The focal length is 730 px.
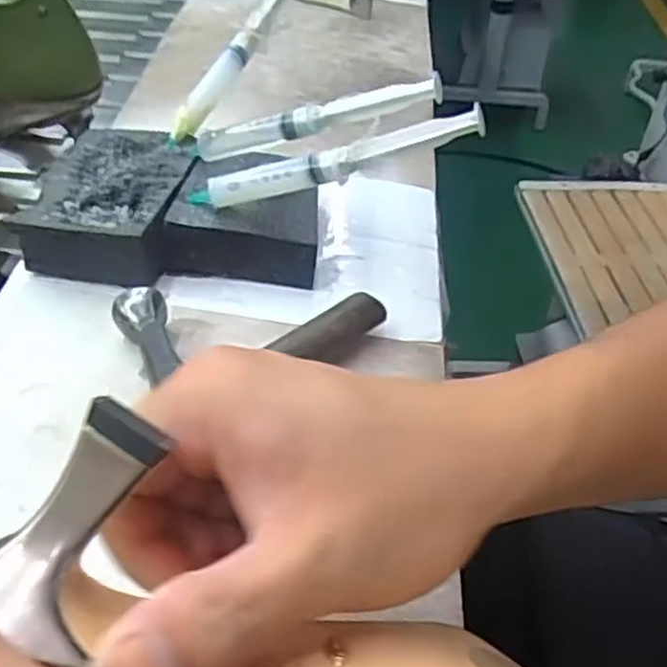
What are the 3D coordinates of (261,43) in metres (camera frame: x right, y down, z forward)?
(-0.048, -0.191, 0.519)

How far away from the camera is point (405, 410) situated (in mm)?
201

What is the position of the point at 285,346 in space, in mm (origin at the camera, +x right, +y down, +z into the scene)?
(-24, 8, 366)

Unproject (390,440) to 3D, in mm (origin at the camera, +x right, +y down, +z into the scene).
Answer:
(15, 28, 190)

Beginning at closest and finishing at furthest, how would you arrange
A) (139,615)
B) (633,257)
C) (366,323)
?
(139,615)
(366,323)
(633,257)

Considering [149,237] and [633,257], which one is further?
[633,257]

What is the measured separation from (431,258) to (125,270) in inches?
7.29

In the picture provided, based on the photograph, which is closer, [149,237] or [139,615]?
[139,615]

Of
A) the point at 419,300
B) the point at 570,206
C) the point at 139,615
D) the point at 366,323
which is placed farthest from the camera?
the point at 570,206

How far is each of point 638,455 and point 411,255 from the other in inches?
9.71

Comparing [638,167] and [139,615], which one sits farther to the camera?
[638,167]

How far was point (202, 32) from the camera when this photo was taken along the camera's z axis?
2.480ft

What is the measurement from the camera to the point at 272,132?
45.7 centimetres

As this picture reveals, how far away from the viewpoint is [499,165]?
225.7 cm

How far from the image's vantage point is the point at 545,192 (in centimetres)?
111.2

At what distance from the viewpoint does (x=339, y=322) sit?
0.377 m

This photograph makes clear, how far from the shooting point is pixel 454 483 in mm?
192

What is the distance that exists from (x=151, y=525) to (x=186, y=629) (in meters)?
0.053

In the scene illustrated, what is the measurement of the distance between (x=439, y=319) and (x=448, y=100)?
1.974m

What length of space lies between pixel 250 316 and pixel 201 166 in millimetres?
116

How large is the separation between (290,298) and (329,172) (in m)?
0.075

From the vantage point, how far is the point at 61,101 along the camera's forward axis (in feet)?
1.923

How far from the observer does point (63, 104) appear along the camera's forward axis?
0.586 m
